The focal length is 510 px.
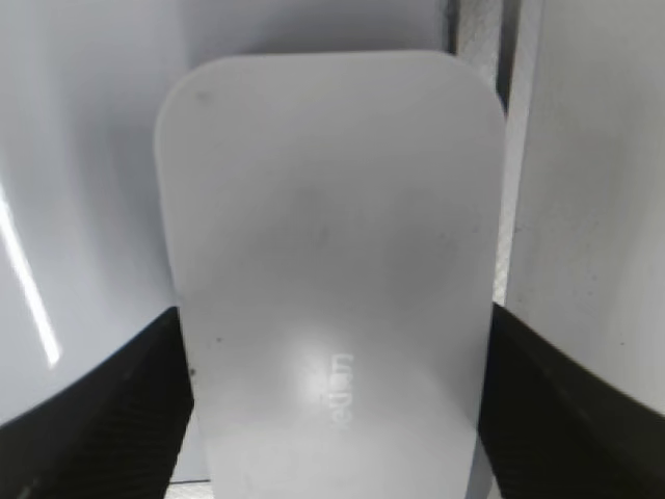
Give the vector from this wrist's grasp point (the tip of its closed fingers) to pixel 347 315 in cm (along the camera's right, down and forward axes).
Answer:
(0.4, -0.9, -2.2)

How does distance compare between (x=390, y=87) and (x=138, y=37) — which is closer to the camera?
(x=390, y=87)

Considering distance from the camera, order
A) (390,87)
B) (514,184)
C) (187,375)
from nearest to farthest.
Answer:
(390,87)
(187,375)
(514,184)

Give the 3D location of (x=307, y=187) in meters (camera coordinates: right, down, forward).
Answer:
(-0.005, -0.008, 0.090)

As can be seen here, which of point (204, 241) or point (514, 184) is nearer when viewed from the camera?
point (204, 241)

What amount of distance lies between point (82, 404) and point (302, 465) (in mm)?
53

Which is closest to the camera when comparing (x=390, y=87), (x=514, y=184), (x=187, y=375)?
(x=390, y=87)

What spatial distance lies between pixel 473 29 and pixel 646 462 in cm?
8.9

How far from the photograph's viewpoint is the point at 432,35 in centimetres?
11.4

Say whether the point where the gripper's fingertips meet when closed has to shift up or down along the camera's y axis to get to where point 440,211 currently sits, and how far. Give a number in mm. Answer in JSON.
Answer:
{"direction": "up", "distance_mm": 29}

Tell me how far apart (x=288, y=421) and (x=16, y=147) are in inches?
3.58

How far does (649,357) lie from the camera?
0.547 ft

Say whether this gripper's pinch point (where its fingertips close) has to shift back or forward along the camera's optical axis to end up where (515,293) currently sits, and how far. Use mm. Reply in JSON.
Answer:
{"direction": "forward", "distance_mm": 32}

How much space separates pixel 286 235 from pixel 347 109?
2.5 cm

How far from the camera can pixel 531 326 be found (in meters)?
0.159

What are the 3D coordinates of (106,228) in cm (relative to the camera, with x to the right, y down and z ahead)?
(-5.9, -0.1, 13.3)

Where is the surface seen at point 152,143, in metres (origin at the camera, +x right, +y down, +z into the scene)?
(-0.044, -0.021, 0.124)

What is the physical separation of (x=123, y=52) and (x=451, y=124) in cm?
7.6

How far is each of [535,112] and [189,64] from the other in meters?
0.085

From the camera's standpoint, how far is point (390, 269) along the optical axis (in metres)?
0.096

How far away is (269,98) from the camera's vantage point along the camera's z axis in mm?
85

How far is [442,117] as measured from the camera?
0.088m

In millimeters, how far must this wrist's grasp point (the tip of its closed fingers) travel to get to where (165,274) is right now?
51

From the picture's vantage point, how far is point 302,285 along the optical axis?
0.317ft

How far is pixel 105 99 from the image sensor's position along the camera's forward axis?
0.391ft

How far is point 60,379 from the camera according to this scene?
6.07 inches
